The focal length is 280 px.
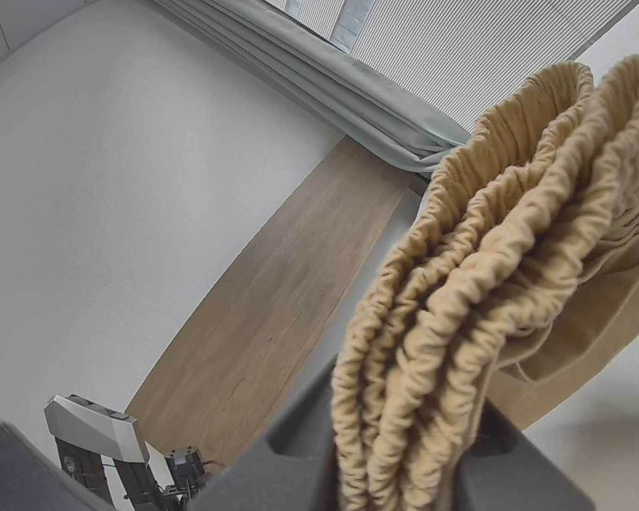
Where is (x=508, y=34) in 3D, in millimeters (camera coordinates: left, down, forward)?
(-626, -761, 631)

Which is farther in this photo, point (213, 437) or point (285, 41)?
point (285, 41)

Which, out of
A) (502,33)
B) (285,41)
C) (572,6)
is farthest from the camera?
(285,41)

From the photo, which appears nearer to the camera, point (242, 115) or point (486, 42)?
point (486, 42)

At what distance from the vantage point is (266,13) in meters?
1.002

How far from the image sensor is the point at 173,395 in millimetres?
839

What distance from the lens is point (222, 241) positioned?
103.8cm

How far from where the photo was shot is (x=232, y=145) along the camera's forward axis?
116.0 centimetres

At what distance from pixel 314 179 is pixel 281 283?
46.0cm

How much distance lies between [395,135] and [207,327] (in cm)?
103.7

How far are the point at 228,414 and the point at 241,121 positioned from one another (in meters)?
1.154

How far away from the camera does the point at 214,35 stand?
1.186 m

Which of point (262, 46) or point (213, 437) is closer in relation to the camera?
point (213, 437)

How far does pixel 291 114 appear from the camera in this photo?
1.268 meters

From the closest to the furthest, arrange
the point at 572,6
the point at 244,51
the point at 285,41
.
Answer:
the point at 572,6 → the point at 285,41 → the point at 244,51

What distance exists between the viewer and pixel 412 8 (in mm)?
759

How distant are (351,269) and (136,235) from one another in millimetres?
808

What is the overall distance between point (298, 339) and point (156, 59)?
1550mm

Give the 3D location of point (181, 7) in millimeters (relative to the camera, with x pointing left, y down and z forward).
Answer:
(861, -1292, 1155)

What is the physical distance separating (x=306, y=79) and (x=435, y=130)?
0.627 m

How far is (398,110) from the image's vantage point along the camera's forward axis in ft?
3.373

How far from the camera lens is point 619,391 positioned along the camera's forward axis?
0.154 meters

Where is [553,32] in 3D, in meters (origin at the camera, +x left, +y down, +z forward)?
(-0.744, -0.728, 0.521)
